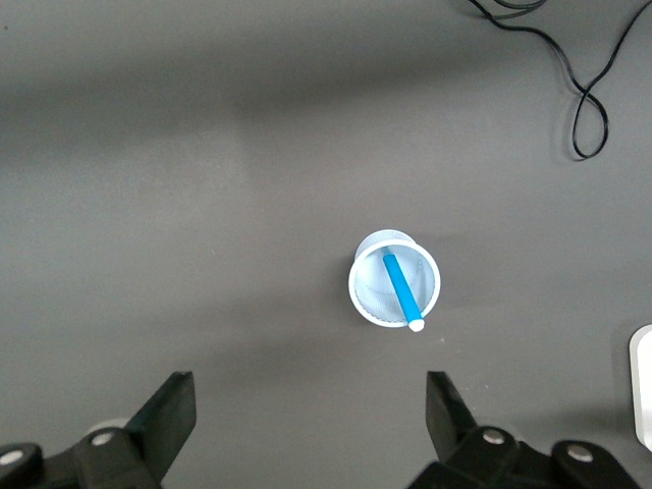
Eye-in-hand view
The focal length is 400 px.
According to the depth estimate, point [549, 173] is 45.7 centimetres from the camera.
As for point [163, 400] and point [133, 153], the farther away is point [133, 153].
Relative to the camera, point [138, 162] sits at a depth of 48.3 centimetres.
